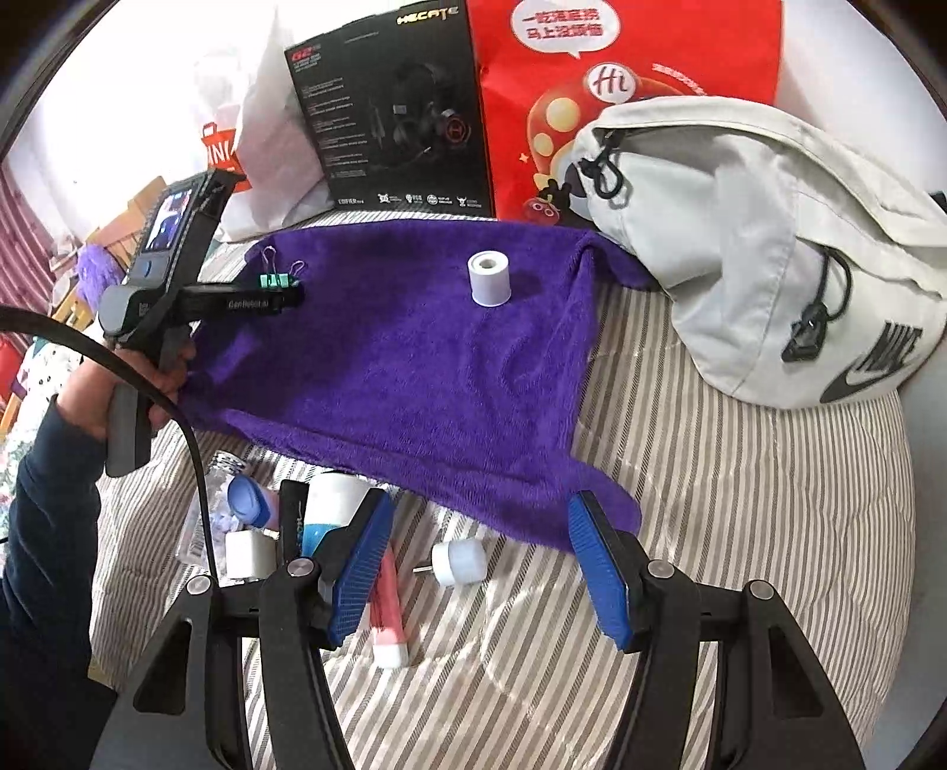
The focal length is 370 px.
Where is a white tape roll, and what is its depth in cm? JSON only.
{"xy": [488, 268], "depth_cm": 25.1}
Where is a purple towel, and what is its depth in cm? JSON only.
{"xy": [435, 394], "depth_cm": 22.6}
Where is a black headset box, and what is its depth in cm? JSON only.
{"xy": [392, 146], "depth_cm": 29.0}
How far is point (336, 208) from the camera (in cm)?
39.5
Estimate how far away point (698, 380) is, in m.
0.217
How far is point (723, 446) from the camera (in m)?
0.191
